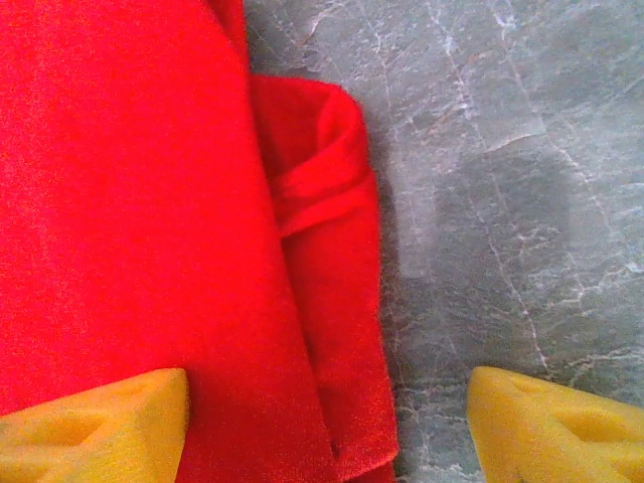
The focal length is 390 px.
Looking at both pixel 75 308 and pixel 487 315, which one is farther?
pixel 75 308

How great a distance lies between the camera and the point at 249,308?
0.098 metres

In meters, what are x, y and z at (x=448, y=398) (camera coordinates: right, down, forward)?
(0.030, 0.039, 0.095)

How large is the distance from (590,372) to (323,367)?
0.059 metres

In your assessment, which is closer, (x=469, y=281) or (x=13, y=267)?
(x=469, y=281)

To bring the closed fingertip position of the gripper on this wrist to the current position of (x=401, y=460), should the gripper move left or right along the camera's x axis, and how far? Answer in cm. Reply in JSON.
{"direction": "right", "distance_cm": 1.9}

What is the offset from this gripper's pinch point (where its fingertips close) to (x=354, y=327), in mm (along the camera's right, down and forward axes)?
(7, -14, 2)

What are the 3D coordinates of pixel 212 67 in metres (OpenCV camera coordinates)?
(-0.027, -0.041, 0.094)

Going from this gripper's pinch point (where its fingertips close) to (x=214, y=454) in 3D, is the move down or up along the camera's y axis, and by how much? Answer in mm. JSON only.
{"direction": "down", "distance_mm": 20}

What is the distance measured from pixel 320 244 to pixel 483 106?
4.8 centimetres

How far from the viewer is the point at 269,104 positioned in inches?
3.78

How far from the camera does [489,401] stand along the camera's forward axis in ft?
0.268

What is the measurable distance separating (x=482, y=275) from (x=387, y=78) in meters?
0.051

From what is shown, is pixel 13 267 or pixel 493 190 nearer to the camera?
pixel 493 190

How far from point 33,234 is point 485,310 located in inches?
4.98

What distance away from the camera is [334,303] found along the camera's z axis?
96 millimetres

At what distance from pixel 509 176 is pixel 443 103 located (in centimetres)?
2.2

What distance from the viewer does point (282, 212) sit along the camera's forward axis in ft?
0.310

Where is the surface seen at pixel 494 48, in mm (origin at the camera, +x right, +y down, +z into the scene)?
(37, -41, 85)

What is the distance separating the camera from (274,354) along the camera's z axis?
0.097 metres

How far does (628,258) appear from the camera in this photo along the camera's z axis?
79 mm

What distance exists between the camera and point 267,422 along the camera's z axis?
0.321 feet

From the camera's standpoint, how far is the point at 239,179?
3.75 inches

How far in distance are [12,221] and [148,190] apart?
0.164ft

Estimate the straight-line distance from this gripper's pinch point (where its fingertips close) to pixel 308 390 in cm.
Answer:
0.6
